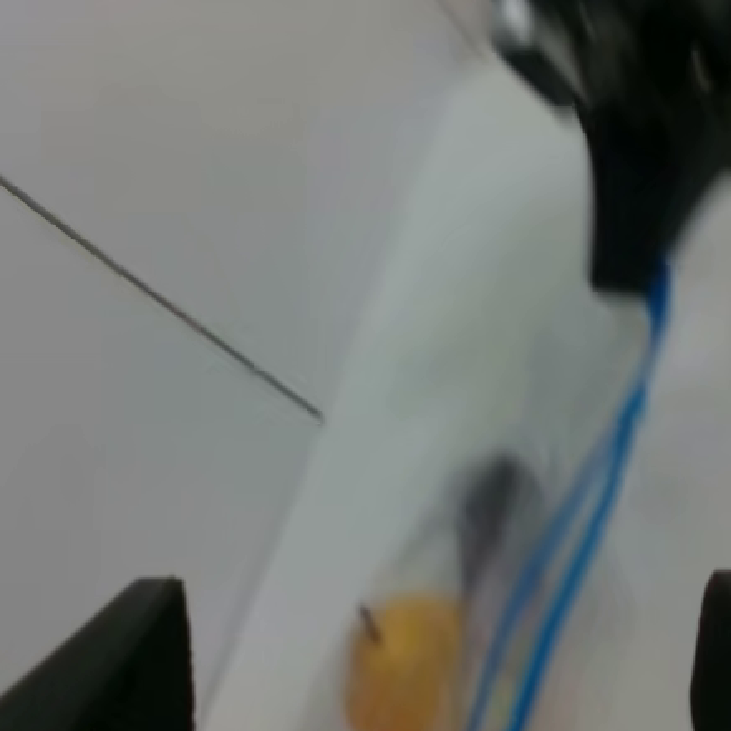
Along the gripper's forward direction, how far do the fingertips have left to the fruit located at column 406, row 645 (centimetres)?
The fruit located at column 406, row 645 is 27.3 cm ahead.
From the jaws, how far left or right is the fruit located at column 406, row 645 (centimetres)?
I'd say 0.9 cm left.
